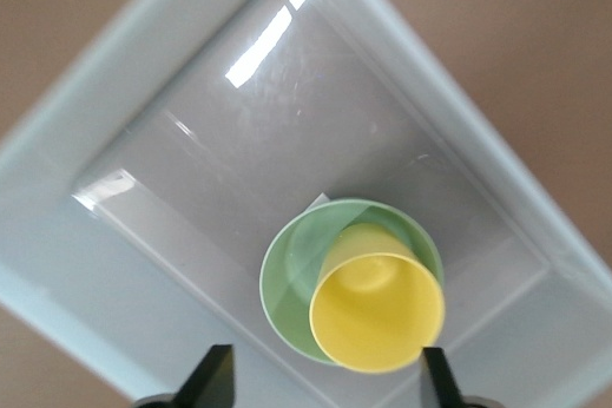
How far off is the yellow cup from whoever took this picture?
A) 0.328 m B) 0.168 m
A)
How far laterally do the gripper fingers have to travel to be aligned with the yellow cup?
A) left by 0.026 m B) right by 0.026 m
B)
